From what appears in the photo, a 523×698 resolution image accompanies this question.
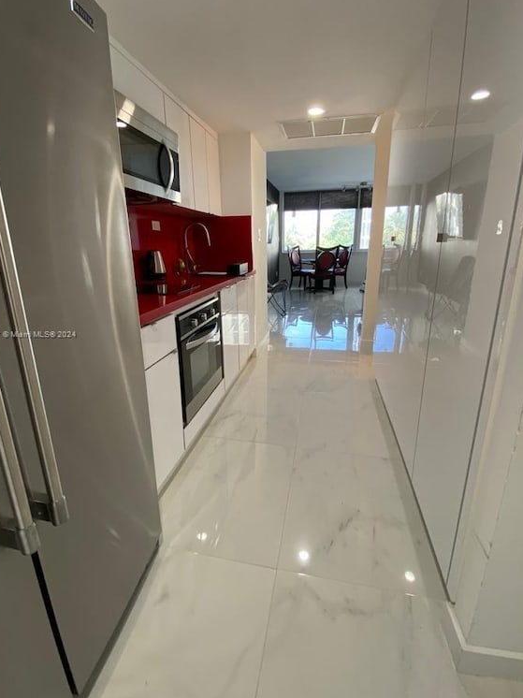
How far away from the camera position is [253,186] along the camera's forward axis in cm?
311

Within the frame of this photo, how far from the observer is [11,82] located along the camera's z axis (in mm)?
601

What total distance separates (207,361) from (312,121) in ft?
7.40

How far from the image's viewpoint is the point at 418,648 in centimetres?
107

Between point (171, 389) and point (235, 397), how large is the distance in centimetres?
107

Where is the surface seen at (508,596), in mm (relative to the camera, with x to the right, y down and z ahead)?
(677, 676, 940)

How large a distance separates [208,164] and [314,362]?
2.12m

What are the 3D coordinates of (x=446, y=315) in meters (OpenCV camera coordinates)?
(0.67, -0.13, 1.19)

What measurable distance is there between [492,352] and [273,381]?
2.17 metres

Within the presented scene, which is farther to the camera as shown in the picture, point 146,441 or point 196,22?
point 196,22

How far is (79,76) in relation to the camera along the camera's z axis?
2.53ft

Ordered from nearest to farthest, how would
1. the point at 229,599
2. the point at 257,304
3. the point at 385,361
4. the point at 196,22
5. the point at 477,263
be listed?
the point at 477,263
the point at 229,599
the point at 196,22
the point at 385,361
the point at 257,304

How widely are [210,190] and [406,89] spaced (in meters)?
1.62

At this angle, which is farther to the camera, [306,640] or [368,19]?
[368,19]

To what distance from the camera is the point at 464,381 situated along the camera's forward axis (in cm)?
103

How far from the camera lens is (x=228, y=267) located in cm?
282

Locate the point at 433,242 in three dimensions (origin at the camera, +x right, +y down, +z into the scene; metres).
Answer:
(0.74, -0.46, 1.39)

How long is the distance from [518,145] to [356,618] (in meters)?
1.48

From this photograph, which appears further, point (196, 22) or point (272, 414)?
point (272, 414)

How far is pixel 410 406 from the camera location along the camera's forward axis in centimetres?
168

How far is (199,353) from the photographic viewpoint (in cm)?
200

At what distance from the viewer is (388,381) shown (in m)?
2.23

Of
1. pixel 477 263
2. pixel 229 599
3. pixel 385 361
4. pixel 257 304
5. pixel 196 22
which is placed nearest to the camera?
pixel 477 263
